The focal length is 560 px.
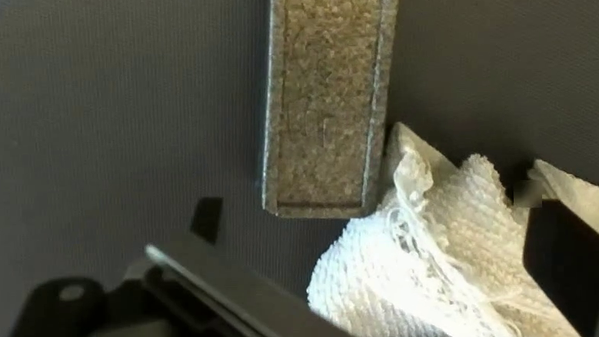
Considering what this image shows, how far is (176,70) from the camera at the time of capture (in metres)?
0.257

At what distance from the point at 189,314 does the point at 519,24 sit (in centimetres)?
21.8

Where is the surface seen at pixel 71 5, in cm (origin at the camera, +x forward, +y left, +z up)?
(24.7, 10.3, 7.4)

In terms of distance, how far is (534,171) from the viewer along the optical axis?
0.274 meters

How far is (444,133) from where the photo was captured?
0.272m

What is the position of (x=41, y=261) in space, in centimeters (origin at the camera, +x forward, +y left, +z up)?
(28.4, 13.2, -4.7)

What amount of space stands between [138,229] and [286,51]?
4.95 inches

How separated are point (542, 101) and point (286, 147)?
0.423 feet

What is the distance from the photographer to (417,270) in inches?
9.06

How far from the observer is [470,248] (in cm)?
22.8

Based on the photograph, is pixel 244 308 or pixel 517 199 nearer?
pixel 244 308

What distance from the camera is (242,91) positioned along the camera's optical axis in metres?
0.261

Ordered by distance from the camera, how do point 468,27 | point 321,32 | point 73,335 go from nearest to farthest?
1. point 73,335
2. point 321,32
3. point 468,27

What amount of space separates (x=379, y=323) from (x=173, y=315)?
16.1cm

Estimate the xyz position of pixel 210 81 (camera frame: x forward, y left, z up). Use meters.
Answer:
(0.259, 0.042, 0.040)

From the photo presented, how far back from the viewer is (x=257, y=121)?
0.872 ft

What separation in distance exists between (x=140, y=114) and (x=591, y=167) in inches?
8.65

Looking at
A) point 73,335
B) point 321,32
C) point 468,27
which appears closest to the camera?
point 73,335

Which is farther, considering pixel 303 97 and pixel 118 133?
pixel 118 133

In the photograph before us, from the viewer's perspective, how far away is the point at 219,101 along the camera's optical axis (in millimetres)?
262

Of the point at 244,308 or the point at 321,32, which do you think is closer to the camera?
the point at 244,308

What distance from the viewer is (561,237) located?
149 mm

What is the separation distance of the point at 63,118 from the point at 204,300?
191 millimetres
